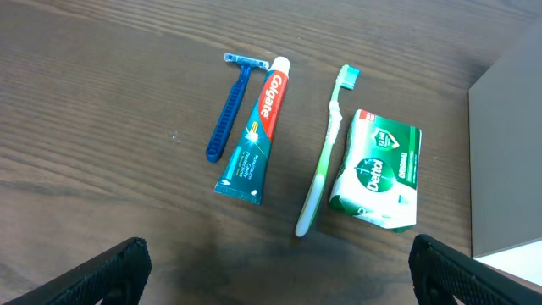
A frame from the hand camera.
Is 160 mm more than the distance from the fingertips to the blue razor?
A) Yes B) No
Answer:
B
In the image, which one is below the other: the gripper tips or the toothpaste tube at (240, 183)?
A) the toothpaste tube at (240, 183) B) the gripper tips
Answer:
B
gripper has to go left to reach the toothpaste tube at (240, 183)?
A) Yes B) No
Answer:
A
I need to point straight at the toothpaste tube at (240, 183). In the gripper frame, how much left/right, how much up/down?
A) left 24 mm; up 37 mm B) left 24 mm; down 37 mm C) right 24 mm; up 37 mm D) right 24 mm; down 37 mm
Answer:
B
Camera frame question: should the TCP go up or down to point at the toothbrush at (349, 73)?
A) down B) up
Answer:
B
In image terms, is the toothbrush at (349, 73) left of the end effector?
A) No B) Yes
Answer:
A
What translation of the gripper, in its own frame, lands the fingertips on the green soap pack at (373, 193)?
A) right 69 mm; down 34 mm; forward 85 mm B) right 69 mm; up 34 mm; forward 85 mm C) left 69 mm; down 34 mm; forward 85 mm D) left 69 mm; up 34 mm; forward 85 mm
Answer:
A
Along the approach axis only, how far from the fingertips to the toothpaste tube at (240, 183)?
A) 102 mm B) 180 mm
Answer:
A
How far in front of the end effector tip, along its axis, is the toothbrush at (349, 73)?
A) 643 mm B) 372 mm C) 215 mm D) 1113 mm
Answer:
C
